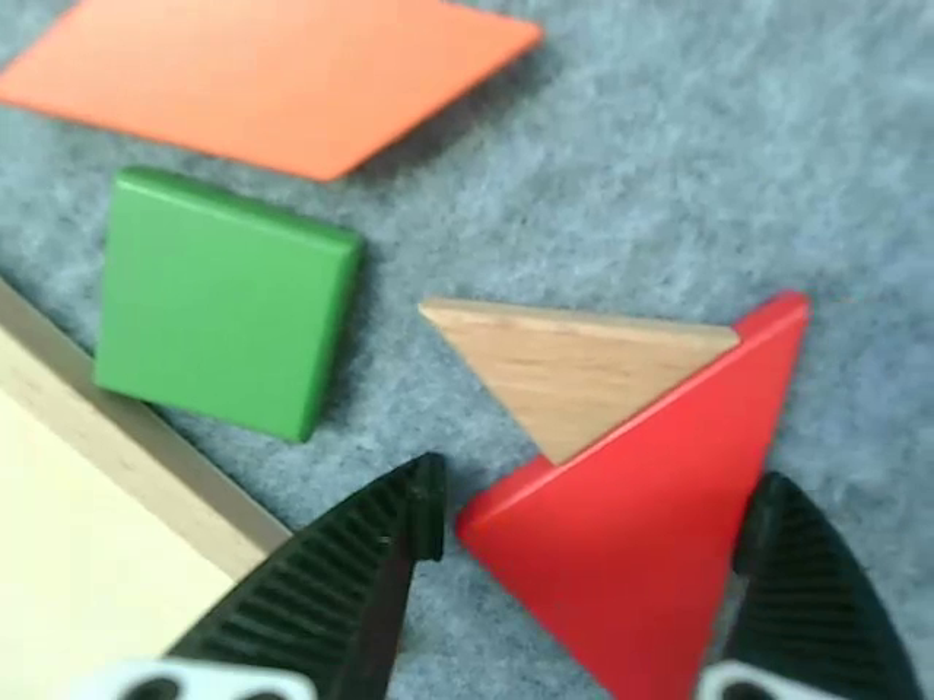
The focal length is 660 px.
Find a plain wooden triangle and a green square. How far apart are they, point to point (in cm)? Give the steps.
Plain wooden triangle: at (577, 365), depth ~ 10.2 cm
Green square: at (219, 302), depth ~ 10.1 cm
Gap in the image plane ~ 5.6 cm
Depth gap = 10.2 - 10.1 = 0.1 cm
Straight-line distance = sqrt(gap in the image plane**2 + depth gap**2) = sqrt(5.6**2 + 0.1**2) = 5.6 cm
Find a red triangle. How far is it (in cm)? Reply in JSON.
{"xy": [642, 531], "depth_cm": 11.3}
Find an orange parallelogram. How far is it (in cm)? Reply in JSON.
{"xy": [279, 73], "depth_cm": 8.8}
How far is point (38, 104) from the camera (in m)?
0.091
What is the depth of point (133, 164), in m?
0.103
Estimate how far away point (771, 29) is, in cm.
9.1
